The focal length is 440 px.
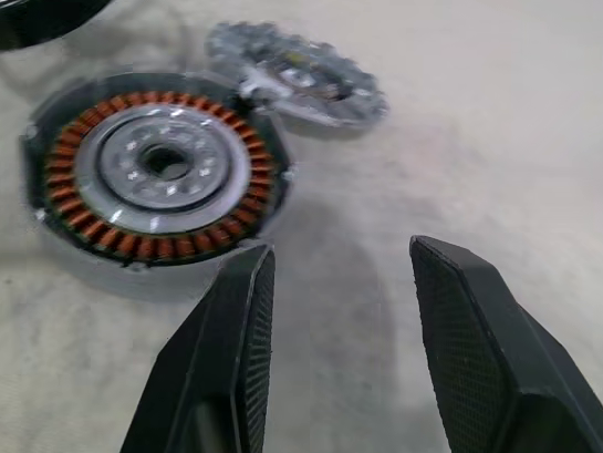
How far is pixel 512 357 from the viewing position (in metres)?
0.061

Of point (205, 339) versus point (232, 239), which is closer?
point (205, 339)

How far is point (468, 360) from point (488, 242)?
137mm

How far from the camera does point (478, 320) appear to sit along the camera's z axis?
0.220 feet

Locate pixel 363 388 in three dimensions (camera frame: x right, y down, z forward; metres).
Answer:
(0.021, 0.054, 0.148)

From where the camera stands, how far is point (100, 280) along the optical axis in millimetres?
152

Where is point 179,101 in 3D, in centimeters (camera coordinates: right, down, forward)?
(-5.0, -5.1, 17.7)

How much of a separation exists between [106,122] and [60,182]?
0.030m

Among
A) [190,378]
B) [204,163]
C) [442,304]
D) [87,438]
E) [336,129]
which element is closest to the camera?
[190,378]

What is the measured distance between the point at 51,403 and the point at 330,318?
0.091m

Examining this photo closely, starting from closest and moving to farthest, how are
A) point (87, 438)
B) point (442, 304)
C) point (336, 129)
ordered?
point (442, 304) → point (87, 438) → point (336, 129)

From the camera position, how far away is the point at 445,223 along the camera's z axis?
0.193m

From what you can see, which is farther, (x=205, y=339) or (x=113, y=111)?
(x=113, y=111)

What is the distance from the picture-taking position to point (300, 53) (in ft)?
0.763

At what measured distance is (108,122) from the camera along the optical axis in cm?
16.0

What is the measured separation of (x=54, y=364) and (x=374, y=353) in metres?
0.103

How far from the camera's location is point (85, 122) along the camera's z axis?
0.522 feet

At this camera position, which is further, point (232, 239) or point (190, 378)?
point (232, 239)

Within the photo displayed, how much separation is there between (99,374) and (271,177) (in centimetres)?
8.7

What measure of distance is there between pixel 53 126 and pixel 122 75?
0.113ft

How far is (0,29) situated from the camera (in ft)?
0.392

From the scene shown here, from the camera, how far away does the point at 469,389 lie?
0.069 meters

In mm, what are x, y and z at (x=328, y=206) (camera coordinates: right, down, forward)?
(11, -9, 184)
